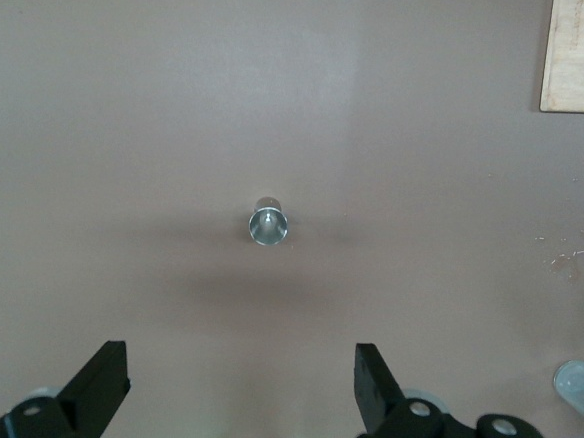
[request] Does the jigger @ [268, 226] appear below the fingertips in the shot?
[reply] No.
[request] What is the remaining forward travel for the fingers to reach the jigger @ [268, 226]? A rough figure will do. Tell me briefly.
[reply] That'd be 328 millimeters.
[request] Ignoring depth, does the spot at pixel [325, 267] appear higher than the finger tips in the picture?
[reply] Yes.
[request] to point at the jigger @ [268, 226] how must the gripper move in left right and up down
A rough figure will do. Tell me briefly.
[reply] 11 millimeters to the right and 3 millimeters up, then it's aligned.
